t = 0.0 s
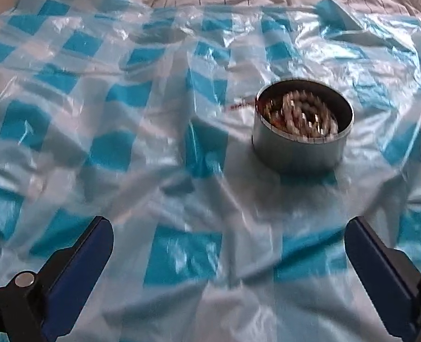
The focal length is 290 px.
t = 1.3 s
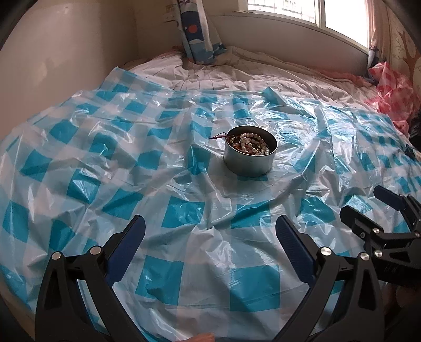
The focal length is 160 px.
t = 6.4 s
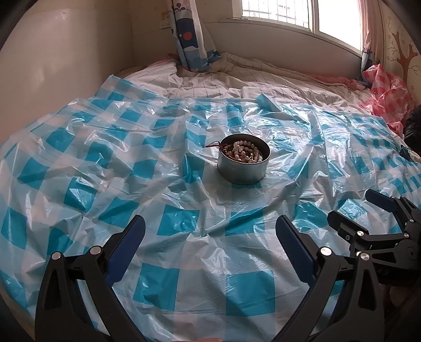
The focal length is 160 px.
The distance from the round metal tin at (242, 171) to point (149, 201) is 6 inches.
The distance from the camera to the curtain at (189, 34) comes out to 27 inches.
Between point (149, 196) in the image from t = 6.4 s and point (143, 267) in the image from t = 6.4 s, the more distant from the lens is point (149, 196) in the image from t = 6.4 s.
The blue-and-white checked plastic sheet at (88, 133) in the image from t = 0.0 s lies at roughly 12 inches from the camera.
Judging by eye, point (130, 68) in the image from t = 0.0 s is 16 inches from the camera.
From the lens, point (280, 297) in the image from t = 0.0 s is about 7 inches away.
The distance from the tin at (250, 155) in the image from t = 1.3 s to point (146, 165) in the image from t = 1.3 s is 7 inches.
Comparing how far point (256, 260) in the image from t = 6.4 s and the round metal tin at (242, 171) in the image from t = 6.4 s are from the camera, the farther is the round metal tin at (242, 171) in the image from t = 6.4 s.
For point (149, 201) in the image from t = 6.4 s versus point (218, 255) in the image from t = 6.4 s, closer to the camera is point (218, 255) in the image from t = 6.4 s.
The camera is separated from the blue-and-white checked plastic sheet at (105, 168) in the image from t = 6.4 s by 11 inches.
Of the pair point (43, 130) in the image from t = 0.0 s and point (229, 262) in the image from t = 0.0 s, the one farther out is point (43, 130) in the image from t = 0.0 s.
